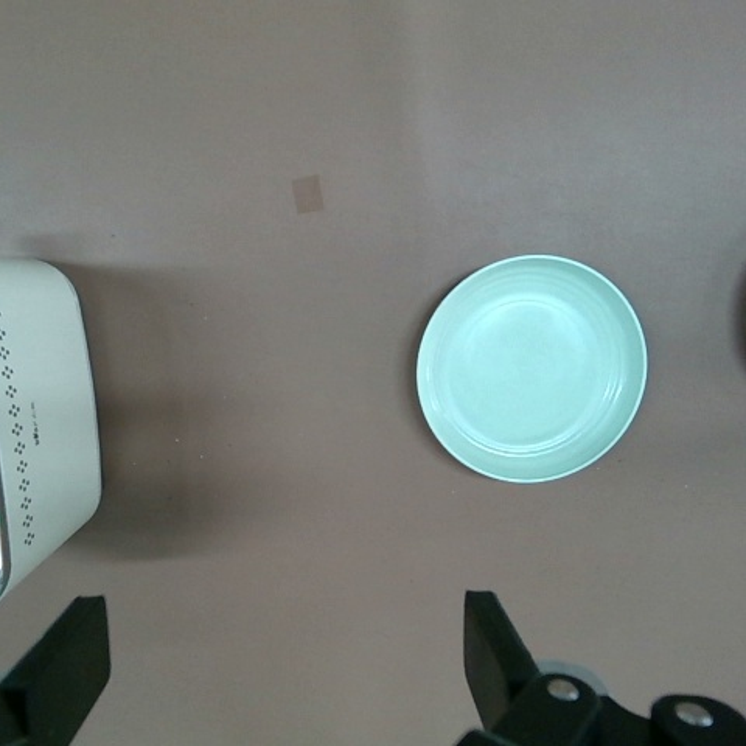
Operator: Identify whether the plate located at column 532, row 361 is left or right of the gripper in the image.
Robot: Right.
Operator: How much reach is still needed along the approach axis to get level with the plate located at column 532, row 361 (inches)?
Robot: About 14.8 in.
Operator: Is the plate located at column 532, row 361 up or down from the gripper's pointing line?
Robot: Up.
